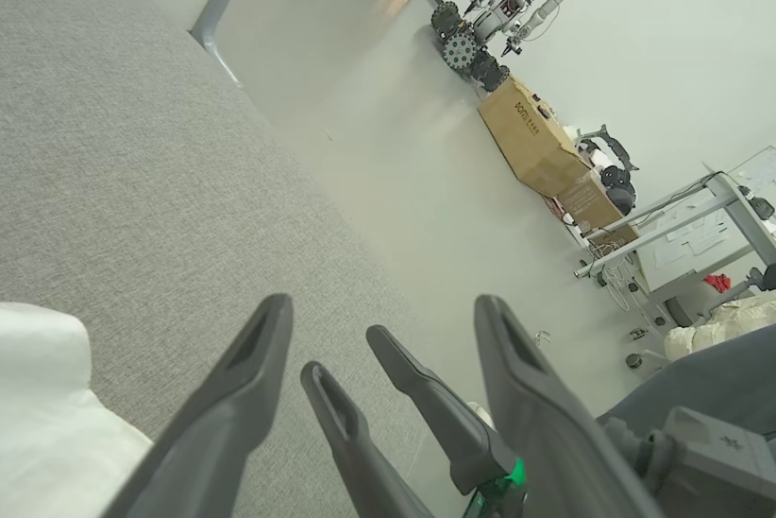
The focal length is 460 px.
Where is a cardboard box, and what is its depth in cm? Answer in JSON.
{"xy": [555, 173], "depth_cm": 282.3}
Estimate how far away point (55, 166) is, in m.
0.242
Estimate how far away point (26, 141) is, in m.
0.238
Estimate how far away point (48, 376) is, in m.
0.164
